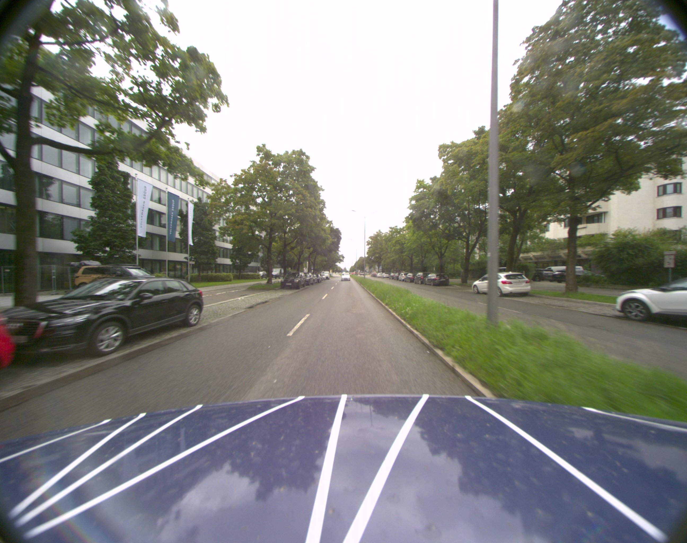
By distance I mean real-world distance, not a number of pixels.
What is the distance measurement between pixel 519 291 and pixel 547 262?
29167 millimetres

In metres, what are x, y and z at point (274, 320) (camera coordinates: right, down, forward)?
(-2.54, 1.66, 8.68)

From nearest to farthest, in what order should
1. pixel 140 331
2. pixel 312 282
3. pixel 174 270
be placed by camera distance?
pixel 140 331, pixel 312 282, pixel 174 270

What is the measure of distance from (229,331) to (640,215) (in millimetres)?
47579

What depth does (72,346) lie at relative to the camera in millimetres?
4224

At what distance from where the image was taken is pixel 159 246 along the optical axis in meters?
32.8

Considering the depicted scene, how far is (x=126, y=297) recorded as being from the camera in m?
6.52

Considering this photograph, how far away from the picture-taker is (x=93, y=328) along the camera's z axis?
14.9 feet

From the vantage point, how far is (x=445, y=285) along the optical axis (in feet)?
91.5

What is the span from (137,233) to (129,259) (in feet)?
10.9

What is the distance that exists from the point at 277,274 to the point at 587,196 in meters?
47.0

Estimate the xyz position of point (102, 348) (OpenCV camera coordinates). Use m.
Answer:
(-4.72, 1.44, 4.69)

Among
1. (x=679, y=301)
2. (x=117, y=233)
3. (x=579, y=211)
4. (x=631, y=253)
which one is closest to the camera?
(x=679, y=301)

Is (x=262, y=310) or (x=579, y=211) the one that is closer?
(x=262, y=310)

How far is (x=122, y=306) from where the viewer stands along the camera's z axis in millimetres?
5281

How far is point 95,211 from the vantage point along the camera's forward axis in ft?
79.7

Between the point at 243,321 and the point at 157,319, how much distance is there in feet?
9.87

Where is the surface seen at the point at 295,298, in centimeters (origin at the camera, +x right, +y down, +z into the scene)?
(-328, 159, 1606)

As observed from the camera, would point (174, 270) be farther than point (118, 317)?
Yes

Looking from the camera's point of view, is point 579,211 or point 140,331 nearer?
point 140,331

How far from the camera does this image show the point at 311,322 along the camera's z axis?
822 cm

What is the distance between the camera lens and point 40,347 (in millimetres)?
3998

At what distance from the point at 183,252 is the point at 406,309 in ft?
132
